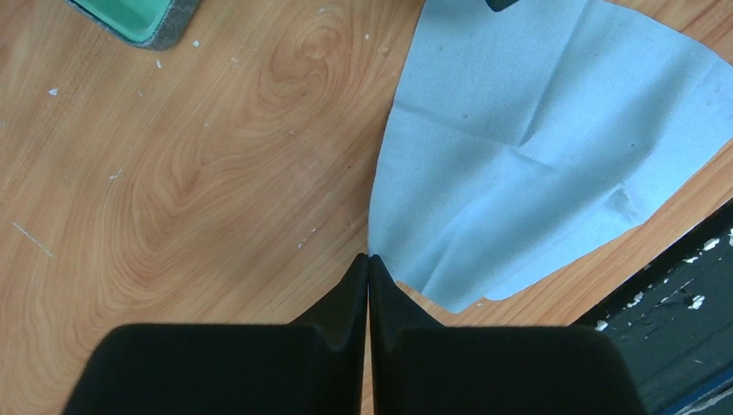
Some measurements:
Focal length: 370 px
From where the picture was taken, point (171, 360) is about 31 millimetres away.
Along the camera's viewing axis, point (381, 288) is 101 millimetres out.
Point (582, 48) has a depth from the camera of 138 millimetres.
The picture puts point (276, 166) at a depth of 158 millimetres.
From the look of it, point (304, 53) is 145 millimetres from the camera.
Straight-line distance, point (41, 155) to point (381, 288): 166 millimetres.
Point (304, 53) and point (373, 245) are 84 millimetres apart.
